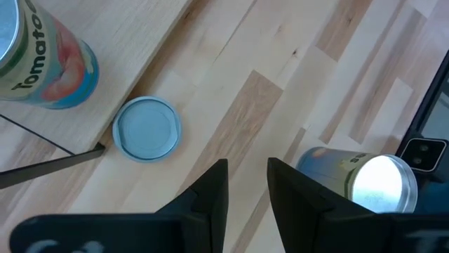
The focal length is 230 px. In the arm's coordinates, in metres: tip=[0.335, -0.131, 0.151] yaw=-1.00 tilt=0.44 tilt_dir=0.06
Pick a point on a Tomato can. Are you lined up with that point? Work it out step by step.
Tomato can: at (49, 65)
Spot straight below the gripper: (205, 150)
Error right in the image ≈ -0.108 m
Error up in the image ≈ 0.058 m
Image right, in the arm's axes = (cos(yaw), sin(yaw)) = (cos(-1.00), sin(-1.00)) = (0.540, -0.841)
Image up, in the arm's axes = (-sin(yaw), cos(yaw)) = (0.841, 0.540)
Move = error right * image right + error up * image up = -0.108 * (0.540, -0.841) + 0.058 * (0.841, 0.540) = (-0.010, 0.122) m
Target = tip + move = (0.335, -0.131) + (-0.010, 0.122) = (0.325, -0.009) m
Distance to move = sqrt((-0.010)^2 + 0.122^2) = 0.122 m
Lined up (within 0.02 m)? 0.122 >= 0.02, so no
